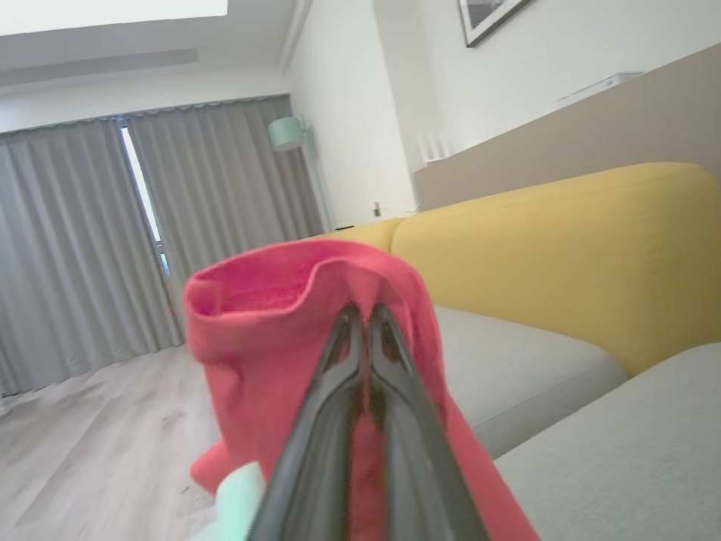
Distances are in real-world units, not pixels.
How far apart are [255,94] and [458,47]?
2.281m

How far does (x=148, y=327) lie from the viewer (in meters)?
3.188

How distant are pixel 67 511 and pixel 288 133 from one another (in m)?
2.729

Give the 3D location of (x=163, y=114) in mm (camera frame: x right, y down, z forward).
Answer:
(-1716, -1358, 3214)

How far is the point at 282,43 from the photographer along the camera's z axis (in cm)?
315.9

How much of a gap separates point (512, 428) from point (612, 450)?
0.197m

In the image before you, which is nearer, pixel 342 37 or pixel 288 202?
pixel 342 37

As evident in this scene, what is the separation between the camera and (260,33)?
295.3 cm

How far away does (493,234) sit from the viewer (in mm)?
1039

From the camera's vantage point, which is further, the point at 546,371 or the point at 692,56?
the point at 692,56

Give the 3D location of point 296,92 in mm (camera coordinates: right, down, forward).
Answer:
(-583, -1618, 3381)

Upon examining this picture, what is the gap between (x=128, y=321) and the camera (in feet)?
10.286

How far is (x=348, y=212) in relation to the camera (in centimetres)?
291.9

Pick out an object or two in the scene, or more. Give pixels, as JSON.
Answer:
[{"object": "red garment", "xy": [273, 338]}]

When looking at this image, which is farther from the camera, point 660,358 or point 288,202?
point 288,202

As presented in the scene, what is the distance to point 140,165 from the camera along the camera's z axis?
315.4cm

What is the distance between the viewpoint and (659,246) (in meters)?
0.669

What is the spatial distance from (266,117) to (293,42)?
2.394 ft
